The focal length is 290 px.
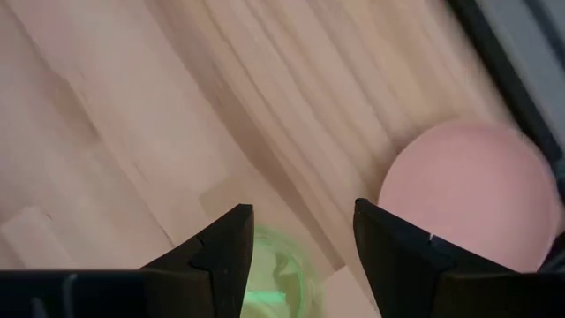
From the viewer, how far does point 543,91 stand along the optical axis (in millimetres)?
316

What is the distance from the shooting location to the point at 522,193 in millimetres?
341

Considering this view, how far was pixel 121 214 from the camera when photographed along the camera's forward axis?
11.67 inches

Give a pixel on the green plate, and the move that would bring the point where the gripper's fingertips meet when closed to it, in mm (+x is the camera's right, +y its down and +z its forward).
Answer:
(274,274), offset (-18, 107, 204)

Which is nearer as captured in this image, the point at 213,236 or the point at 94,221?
the point at 213,236

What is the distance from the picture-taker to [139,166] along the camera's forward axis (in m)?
0.299

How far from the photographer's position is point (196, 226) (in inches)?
12.02

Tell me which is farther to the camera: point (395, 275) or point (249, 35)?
point (249, 35)

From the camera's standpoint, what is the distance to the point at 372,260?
89mm

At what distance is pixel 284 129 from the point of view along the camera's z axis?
31.5 cm

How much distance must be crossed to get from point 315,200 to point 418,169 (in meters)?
0.125

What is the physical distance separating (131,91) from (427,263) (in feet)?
1.035

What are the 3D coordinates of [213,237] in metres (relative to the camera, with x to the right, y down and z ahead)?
(-0.017, 0.020, 0.073)

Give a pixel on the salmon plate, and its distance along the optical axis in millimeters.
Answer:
[468,190], 335 millimeters

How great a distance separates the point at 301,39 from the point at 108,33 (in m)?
0.204

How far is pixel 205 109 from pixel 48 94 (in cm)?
15.8

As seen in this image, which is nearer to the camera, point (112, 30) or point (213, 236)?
point (213, 236)

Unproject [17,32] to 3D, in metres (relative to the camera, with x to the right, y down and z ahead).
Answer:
(-0.267, -0.130, 0.287)

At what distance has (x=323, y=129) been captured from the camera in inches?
12.58
